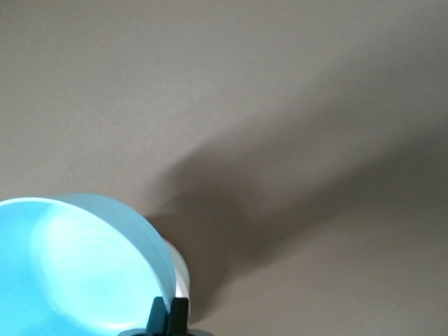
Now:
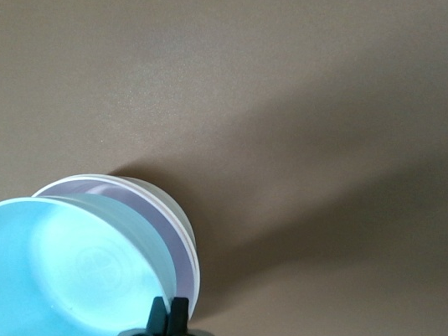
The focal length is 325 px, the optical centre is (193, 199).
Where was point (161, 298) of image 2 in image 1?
on the gripper
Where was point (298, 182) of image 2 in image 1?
[256, 230]
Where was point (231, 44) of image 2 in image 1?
[201, 139]
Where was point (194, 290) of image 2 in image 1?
hidden
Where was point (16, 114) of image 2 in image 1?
[54, 188]
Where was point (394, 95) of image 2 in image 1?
[316, 171]
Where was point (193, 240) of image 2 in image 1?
[185, 274]
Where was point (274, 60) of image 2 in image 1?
[231, 149]
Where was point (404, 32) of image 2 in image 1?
[317, 130]
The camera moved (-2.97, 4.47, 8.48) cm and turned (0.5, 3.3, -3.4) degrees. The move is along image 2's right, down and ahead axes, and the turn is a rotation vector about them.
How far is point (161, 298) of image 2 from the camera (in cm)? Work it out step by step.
In image 1: it moves with the camera, so can't triangulate
Depth ≈ 15.4 cm
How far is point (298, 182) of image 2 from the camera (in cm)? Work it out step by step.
In image 1: (256, 230)
Lens distortion: small
Corrected for the turn = (256, 230) rotated by (-0.5, -3.3, 3.4) degrees = (235, 236)
Shift in x = 235 - 298 = -63 px
Pixels from centre = 235 - 193 = 42 px
Depth = (focal length × move right - pixels from centre × move ahead) / shift = (325 × (-2.97) - 42 × 8.48) / (-63) = (-965.25 - 356.16) / (-63) = -1321.41 / (-63) = 21.0 cm
